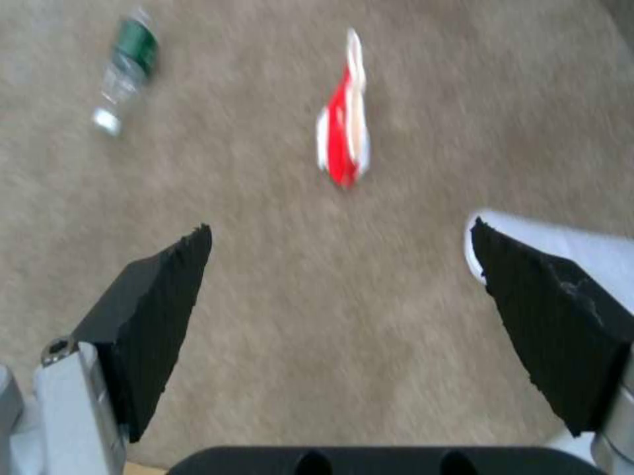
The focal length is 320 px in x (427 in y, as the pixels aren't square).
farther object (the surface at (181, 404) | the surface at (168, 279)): the surface at (181, 404)
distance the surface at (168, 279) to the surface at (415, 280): 396 mm
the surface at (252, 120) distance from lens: 536 mm
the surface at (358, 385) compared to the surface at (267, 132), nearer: the surface at (358, 385)
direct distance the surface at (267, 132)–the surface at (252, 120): 32 mm
